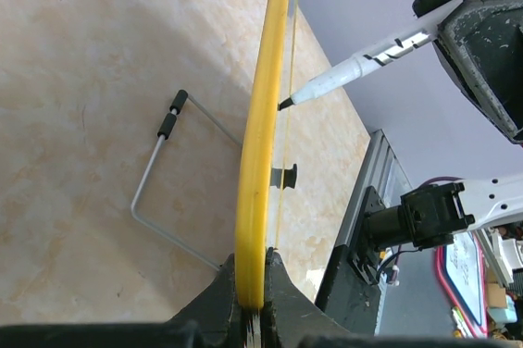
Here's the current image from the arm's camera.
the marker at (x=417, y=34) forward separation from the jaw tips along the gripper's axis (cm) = 6.3
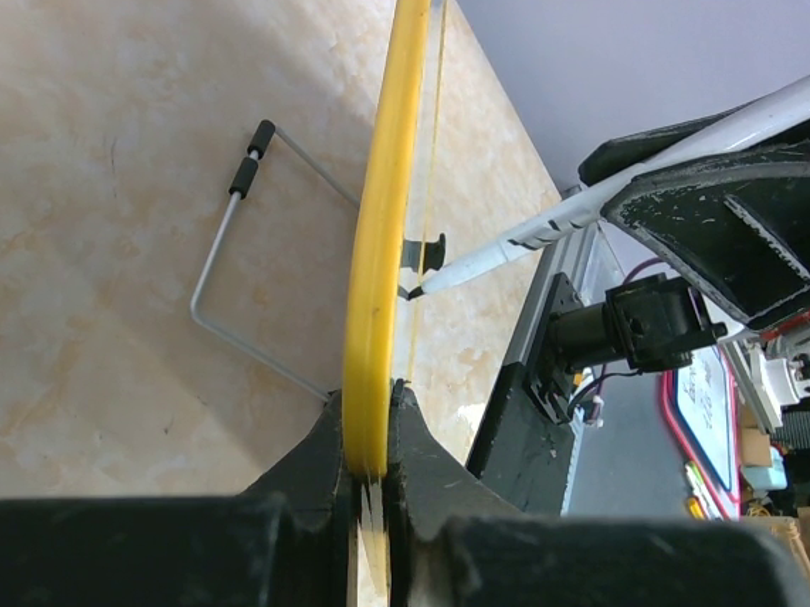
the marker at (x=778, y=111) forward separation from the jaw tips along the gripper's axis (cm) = 6.1
